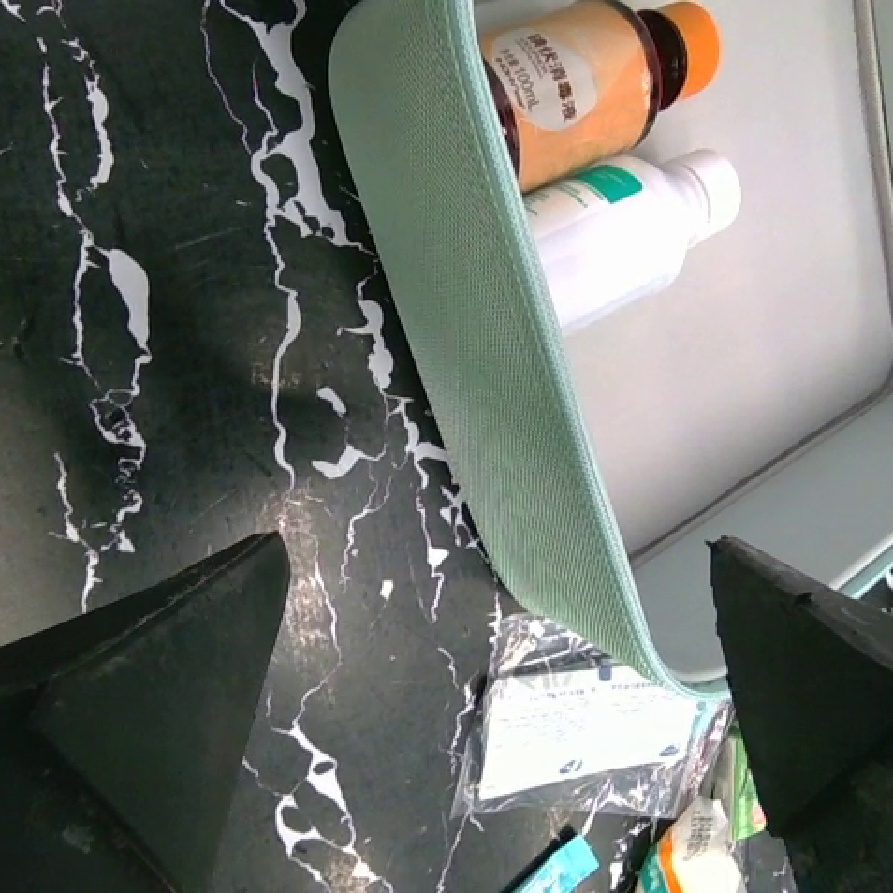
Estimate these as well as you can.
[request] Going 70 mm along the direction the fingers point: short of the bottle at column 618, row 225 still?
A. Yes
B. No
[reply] A.
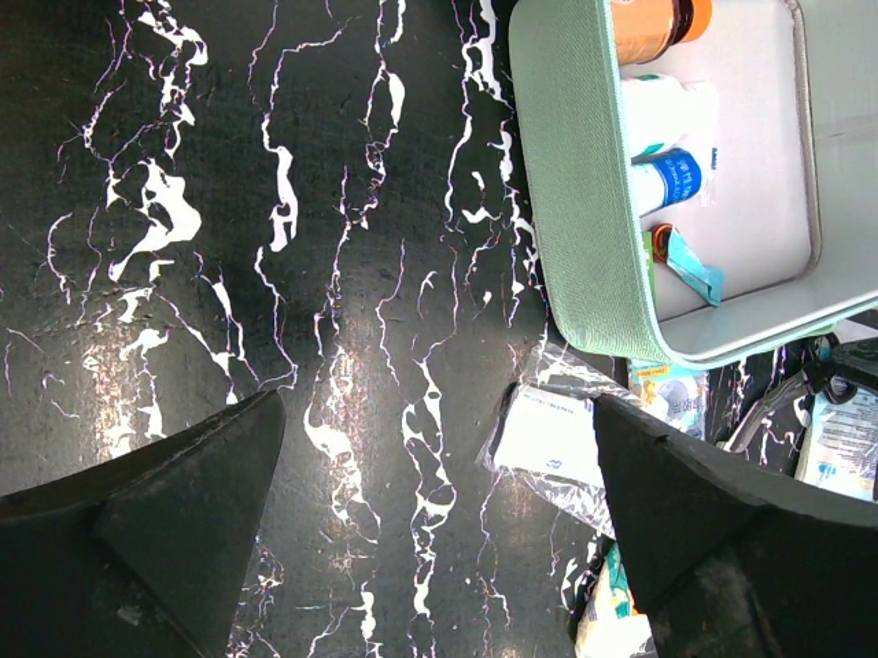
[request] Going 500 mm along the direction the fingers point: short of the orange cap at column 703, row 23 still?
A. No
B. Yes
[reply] A.
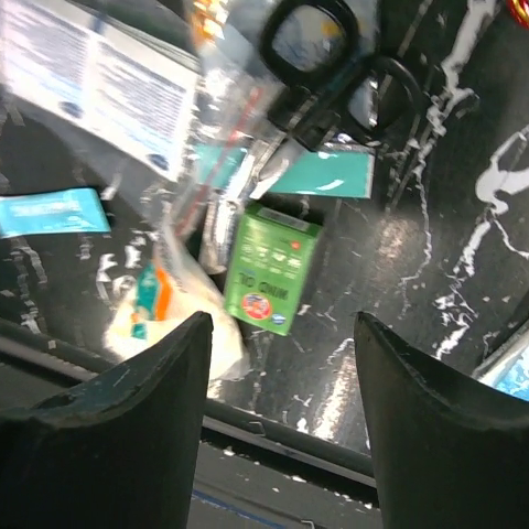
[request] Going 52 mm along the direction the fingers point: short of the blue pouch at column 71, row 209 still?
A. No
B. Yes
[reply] B.
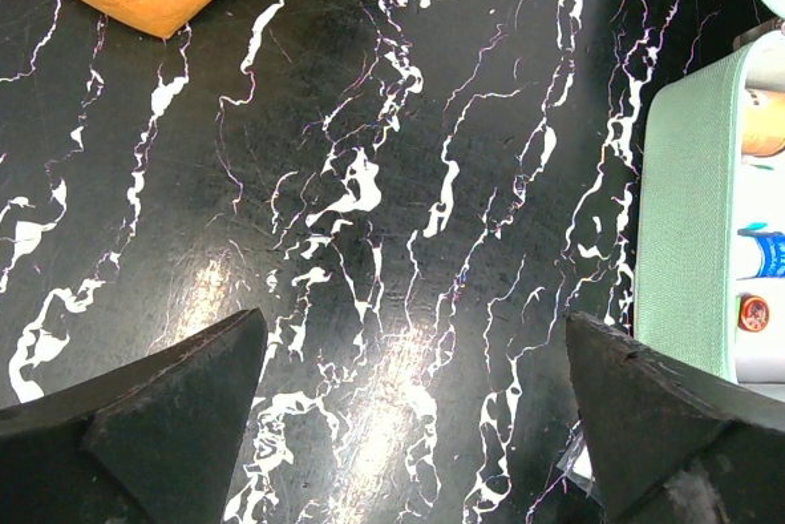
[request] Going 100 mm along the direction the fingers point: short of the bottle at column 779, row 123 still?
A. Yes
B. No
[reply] A.
